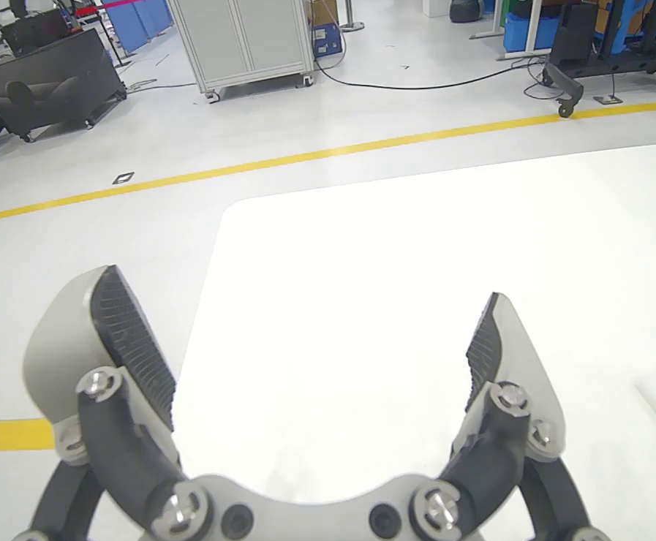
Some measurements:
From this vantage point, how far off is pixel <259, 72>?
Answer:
Its depth is about 2814 millimeters.
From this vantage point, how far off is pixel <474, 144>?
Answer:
Its depth is about 1836 millimeters.
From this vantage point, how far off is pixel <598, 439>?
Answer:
Its depth is about 216 millimeters.
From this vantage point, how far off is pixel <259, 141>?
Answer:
Its depth is about 2256 millimeters.
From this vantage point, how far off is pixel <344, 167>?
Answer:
Its depth is about 1872 millimeters.
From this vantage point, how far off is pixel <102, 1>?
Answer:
Its depth is about 4818 millimeters.
